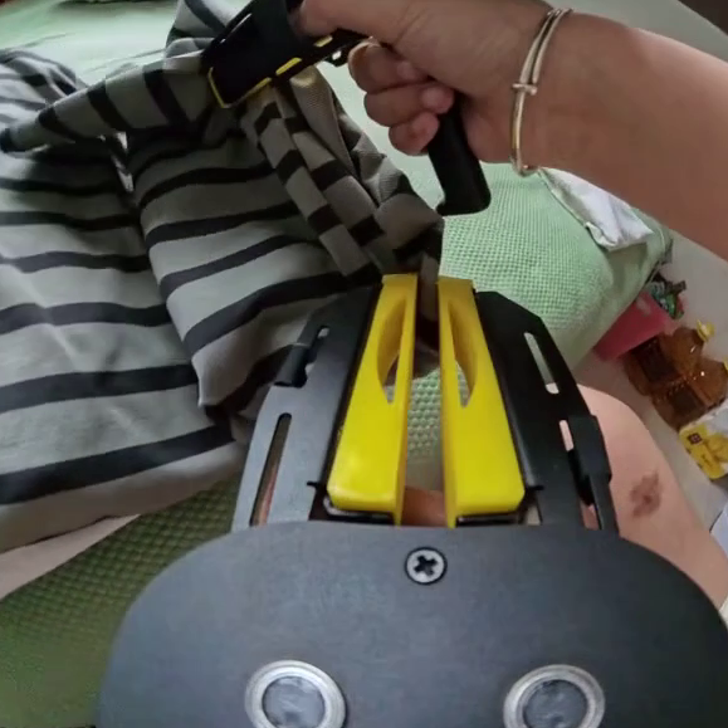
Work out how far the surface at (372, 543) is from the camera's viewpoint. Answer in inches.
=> 2.2 in
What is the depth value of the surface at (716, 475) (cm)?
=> 101.7 cm
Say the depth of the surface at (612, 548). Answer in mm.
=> 48 mm
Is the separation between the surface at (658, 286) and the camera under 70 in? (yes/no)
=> yes
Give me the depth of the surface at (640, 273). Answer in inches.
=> 23.8 in
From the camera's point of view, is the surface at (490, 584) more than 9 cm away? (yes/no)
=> no
